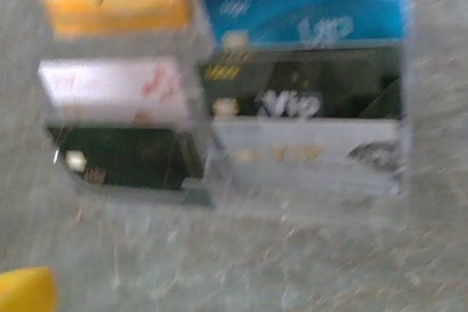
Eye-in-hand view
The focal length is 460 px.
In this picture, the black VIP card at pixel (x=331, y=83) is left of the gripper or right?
Right.

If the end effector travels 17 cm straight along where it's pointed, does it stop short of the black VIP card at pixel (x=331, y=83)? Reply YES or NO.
NO

